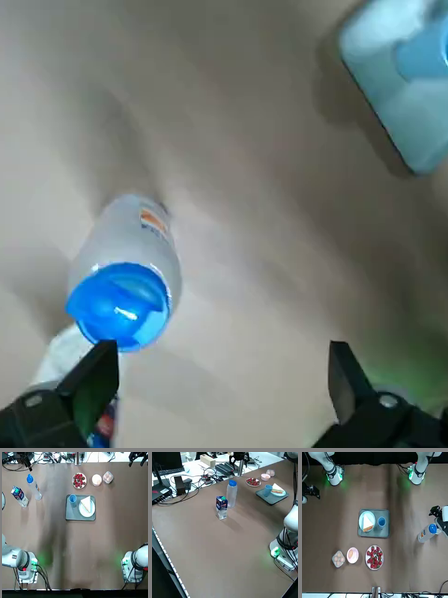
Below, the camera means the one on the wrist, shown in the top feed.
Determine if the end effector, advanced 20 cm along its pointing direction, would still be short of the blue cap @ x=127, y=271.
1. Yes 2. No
2.
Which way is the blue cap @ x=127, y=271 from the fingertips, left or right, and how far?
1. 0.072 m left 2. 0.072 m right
1.
